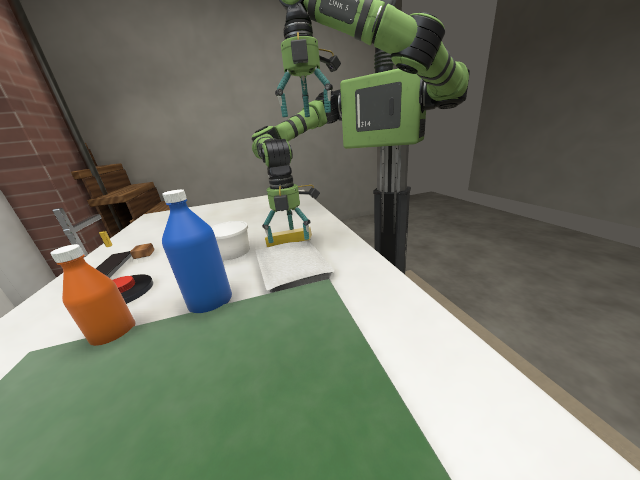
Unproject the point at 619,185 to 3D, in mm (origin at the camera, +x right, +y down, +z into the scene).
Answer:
(3036, -553, 2442)

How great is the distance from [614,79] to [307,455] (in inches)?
156.20

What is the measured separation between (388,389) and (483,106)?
4.65 metres

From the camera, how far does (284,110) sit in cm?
55.4

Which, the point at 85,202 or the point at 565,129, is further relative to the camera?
the point at 565,129

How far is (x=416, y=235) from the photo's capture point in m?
2.70

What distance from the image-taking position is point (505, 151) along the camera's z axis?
3454 mm

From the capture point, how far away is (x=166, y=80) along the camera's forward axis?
233.2 cm

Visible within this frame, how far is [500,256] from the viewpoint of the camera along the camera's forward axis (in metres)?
2.14

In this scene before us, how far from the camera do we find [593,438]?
245 millimetres

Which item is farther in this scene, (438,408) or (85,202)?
(85,202)

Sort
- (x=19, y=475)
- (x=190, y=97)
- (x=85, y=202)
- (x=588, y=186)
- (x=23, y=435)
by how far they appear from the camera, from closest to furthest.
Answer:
1. (x=19, y=475)
2. (x=23, y=435)
3. (x=85, y=202)
4. (x=190, y=97)
5. (x=588, y=186)

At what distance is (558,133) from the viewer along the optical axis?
2832mm

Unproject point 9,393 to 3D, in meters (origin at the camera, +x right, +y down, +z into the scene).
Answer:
(-0.451, 0.223, 0.350)

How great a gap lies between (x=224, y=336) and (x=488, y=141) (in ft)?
14.96

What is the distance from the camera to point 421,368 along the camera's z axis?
333 millimetres

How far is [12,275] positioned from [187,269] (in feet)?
7.03

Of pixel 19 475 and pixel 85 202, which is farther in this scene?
pixel 85 202

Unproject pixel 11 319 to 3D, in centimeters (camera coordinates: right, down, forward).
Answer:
(-67.9, 17.5, 53.1)

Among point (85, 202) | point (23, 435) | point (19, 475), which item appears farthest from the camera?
point (85, 202)

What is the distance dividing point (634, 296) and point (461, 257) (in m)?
1.00

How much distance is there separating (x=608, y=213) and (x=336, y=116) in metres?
3.42

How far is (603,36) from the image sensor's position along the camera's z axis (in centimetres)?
234.9
